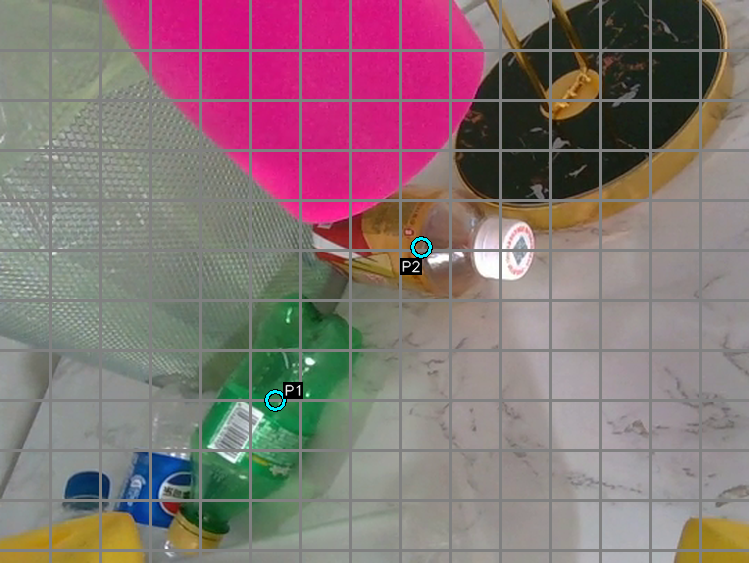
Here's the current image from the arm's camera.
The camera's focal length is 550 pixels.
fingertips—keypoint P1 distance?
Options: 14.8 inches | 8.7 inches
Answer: 8.7 inches
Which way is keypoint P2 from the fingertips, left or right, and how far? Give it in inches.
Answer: right by 0.2 inches
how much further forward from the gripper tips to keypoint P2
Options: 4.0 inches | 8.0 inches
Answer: 8.0 inches
